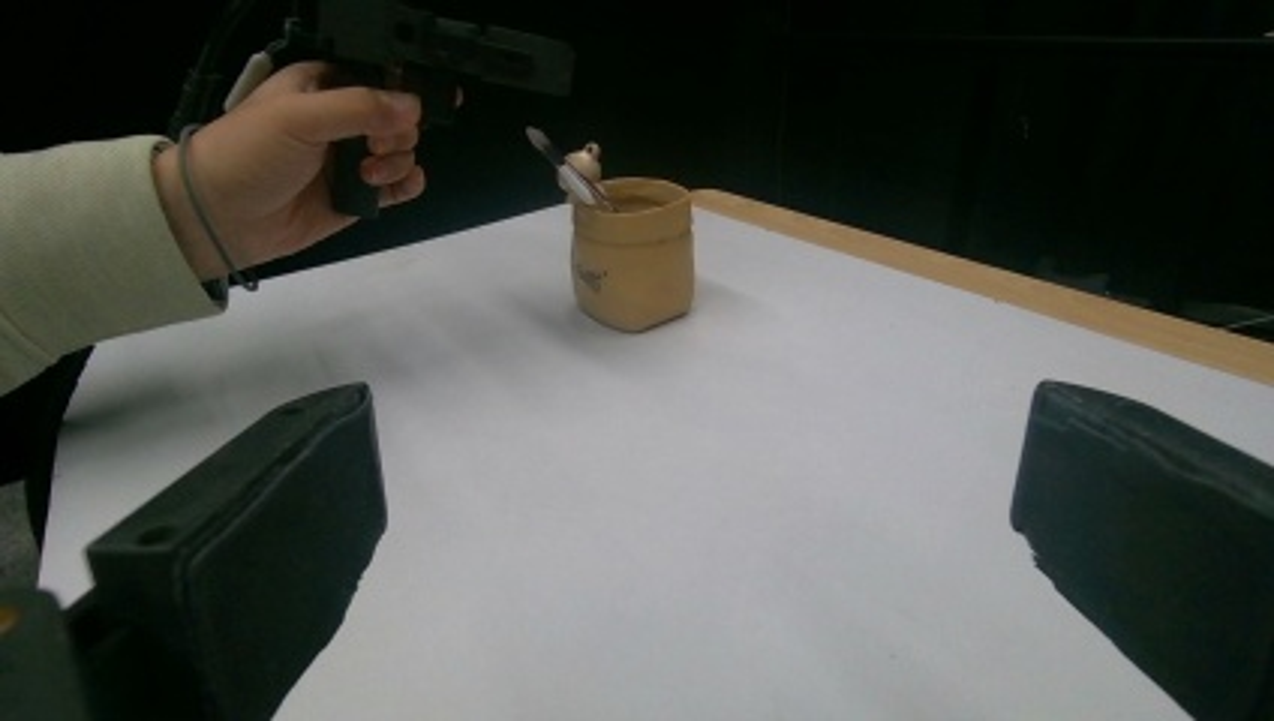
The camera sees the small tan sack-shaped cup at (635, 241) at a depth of 0.380 m.
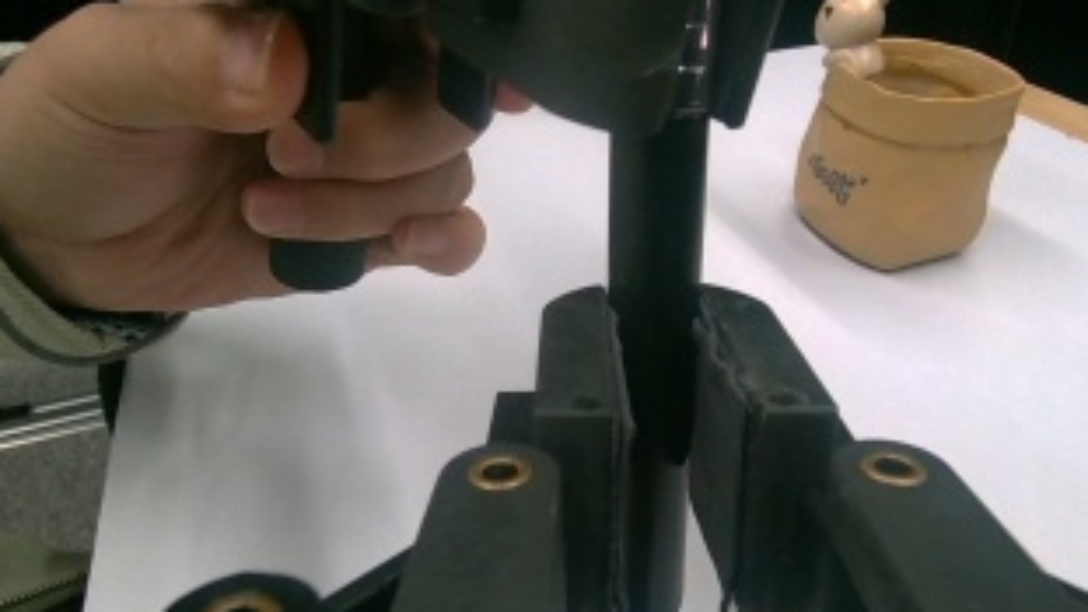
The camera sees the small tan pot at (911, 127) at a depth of 0.288 m.
